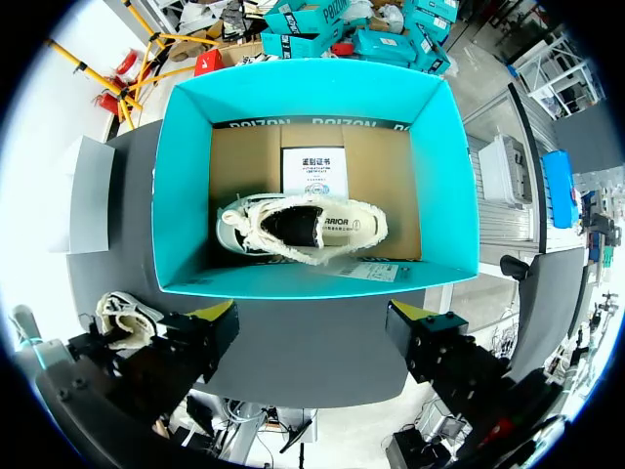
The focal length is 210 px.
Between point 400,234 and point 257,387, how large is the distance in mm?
444

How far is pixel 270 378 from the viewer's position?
0.351 metres

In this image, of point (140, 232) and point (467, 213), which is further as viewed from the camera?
point (140, 232)

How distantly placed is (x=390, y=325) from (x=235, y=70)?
0.328 metres

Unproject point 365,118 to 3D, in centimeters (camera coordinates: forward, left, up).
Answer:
(32.4, -9.3, 20.6)

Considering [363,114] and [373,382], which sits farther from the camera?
[373,382]

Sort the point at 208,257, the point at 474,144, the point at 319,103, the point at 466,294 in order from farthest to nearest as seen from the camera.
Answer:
the point at 466,294
the point at 474,144
the point at 208,257
the point at 319,103

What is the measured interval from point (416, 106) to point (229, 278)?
1.322ft

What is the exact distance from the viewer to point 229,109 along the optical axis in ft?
0.933

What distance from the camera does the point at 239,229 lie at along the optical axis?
27.4 centimetres

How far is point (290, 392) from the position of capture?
353 mm

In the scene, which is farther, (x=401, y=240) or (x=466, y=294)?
(x=466, y=294)

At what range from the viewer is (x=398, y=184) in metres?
0.346

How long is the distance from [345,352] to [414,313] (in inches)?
12.86

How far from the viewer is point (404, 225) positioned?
34.5 centimetres

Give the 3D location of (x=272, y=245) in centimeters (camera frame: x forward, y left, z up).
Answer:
(25.4, 5.2, -1.6)

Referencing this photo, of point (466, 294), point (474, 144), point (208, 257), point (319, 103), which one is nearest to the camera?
point (319, 103)

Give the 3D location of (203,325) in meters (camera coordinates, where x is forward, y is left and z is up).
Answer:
(0.071, 0.047, -0.039)

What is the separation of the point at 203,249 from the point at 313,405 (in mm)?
420

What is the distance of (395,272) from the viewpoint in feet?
0.837

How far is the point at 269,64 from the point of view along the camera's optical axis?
7.84 inches

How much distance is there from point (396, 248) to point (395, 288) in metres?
0.162

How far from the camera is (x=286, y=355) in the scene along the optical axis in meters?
0.351
